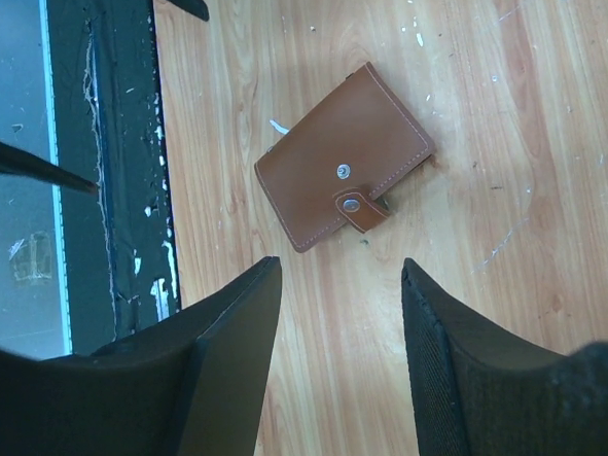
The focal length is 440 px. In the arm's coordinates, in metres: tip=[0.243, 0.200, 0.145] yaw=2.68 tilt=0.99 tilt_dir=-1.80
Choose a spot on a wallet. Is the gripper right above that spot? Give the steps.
Wallet: at (357, 143)
Where the gripper would land: (416, 259)
Offset right in the picture ≈ -0.030 m
Offset up in the picture ≈ 0.069 m
Picture right, in the arm's axes = (cos(yaw), sin(yaw)) = (cos(2.68), sin(2.68)) = (-0.895, 0.445)
Picture up, in the arm's axes = (-sin(yaw), cos(yaw)) = (-0.445, -0.895)
Move = offset right · picture right + offset up · picture up = -0.030 · (-0.895, 0.445) + 0.069 · (-0.445, -0.895) = (-0.004, -0.075) m
New position = tip + move = (0.243, 0.200) + (-0.004, -0.075) = (0.239, 0.125) m
Distance to move = √((-0.004)² + (-0.075)²) = 0.075 m
Lined up (within 0.02 m)? 0.075 ≥ 0.02, so no
